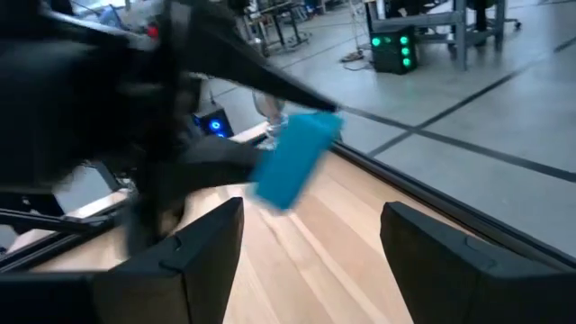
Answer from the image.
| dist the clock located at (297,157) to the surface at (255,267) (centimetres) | 33.8 |
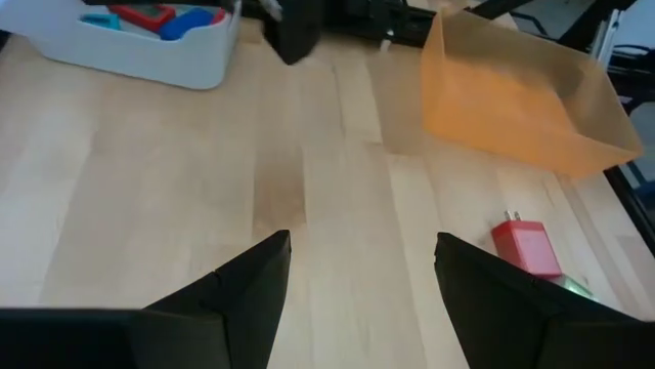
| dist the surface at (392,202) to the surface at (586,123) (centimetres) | 33.7 |
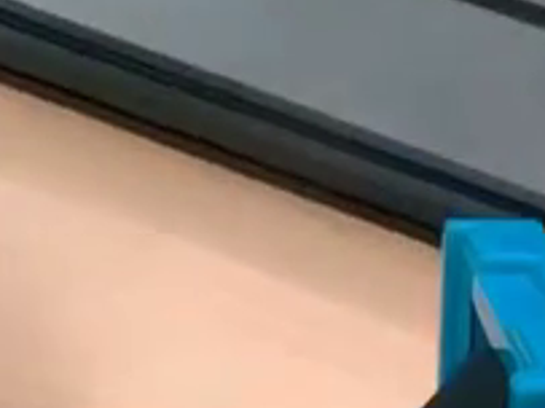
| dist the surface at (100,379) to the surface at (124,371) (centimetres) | 0.6 |
